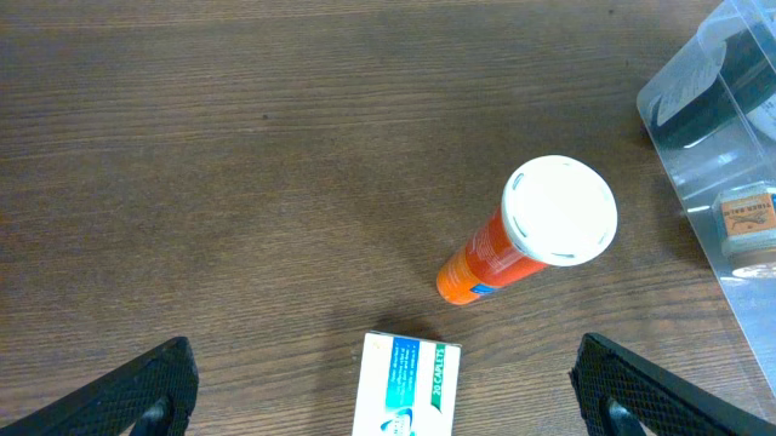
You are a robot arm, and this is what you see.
**Question:** Turning the photo upside down by flipping it top to bottom, on which side would the white cap located at (559, 207) appear, right or left?
**Answer:** right

**Question:** If the camera pans left, does the white cap located at (559, 207) leave the frame later or earlier than whatever is at the centre right now?
**Answer:** earlier

